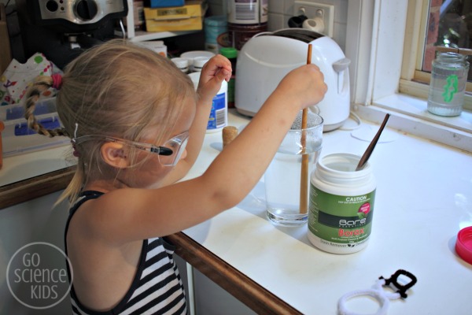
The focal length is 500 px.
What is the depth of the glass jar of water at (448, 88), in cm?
127.3
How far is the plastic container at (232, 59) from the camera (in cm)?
147.9
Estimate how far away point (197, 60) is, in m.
1.464
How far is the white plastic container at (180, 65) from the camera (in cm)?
139.3
